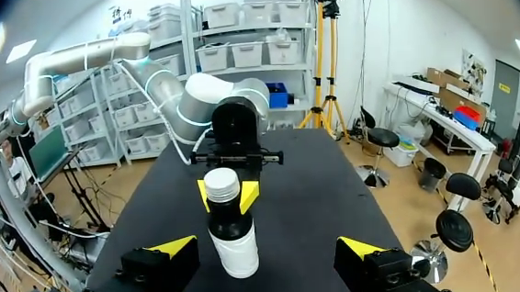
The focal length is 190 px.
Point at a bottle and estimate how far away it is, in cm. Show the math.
Position in the image: (231, 227)
Opposite edges: (208, 230), (251, 216)
Apparent span = sqrt((251 - 208)^2 + (230 - 216)^2) = 45 px
Actual span ≈ 5.8 cm
Distance = focal length * actual span / apparent span = 190 * 5.8 / 45 = 24.5 cm
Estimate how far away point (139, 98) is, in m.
1.837
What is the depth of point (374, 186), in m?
1.657
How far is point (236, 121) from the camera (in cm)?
26.7
